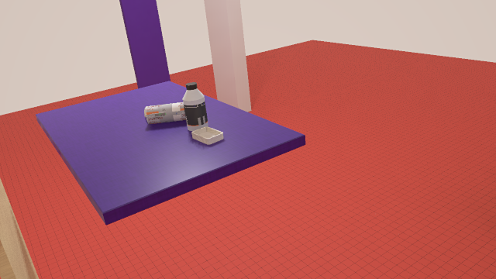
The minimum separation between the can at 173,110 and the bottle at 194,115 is 1 inch.
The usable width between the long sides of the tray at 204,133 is 2 inches.
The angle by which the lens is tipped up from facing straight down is 67 deg.
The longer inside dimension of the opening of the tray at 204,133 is 3 inches.
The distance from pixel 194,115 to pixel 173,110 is 4 inches.
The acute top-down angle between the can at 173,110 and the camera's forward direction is 88 deg.
